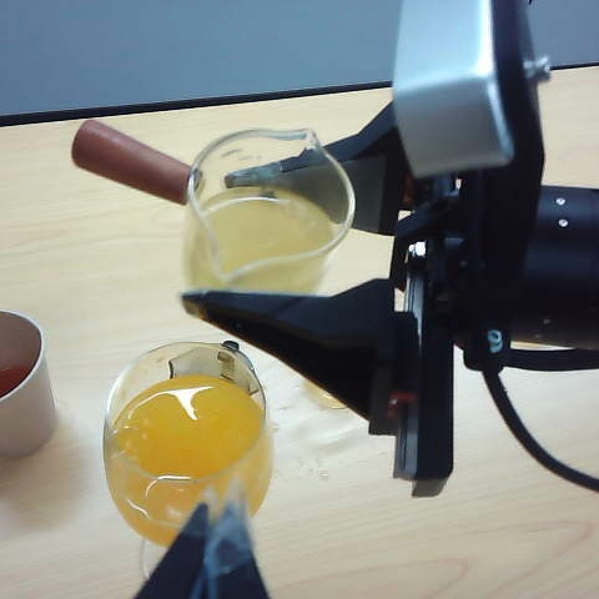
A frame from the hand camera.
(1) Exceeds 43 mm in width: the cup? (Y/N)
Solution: Y.
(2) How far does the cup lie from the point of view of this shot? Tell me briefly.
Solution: About 208 mm.
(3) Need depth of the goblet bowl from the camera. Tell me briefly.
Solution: I'd say 239 mm.
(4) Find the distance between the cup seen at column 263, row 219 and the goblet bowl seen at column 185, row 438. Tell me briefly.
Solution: Around 99 mm.
